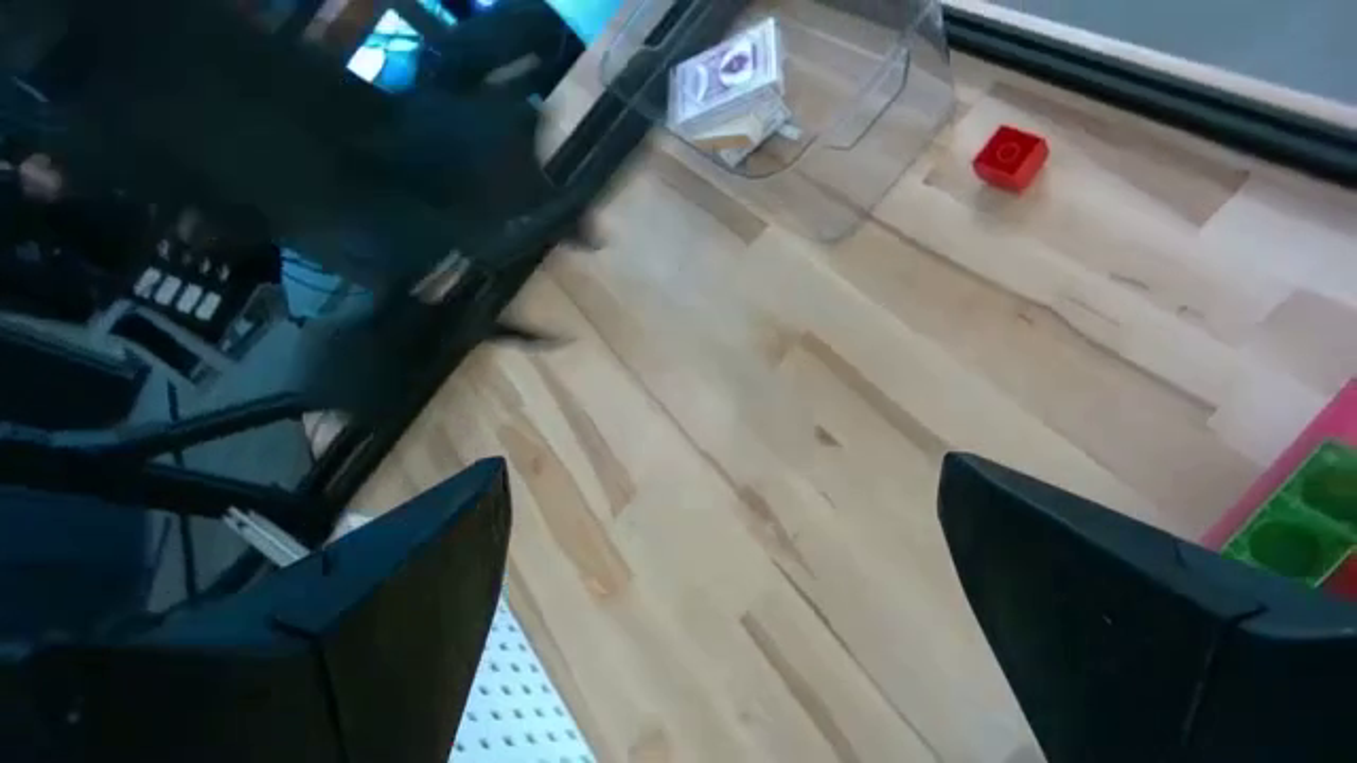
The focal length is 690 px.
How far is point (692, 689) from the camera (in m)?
0.459
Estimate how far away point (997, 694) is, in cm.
36.1
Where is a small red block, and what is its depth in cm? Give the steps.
Position in the image: (1010, 157)
Endpoints: (986, 140), (1036, 175)
Apparent size = sqrt((1036 - 986)**2 + (175 - 140)**2) = 61 px
Physical size ~ 3.9 cm
Depth = focal length * physical size / apparent size = 690 * 3.9 / 61 = 44.1 cm
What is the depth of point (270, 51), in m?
0.168
